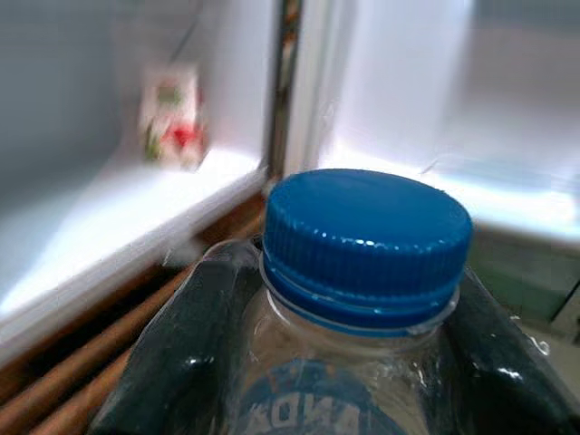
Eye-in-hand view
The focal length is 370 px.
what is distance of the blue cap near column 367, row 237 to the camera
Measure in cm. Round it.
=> about 6 centimeters
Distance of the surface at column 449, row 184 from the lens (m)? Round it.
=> about 0.44 meters
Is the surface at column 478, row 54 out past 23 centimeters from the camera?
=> yes
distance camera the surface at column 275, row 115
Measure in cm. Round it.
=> about 47 centimeters
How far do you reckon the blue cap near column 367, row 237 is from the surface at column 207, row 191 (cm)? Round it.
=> about 40 centimeters
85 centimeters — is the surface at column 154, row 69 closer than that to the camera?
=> yes
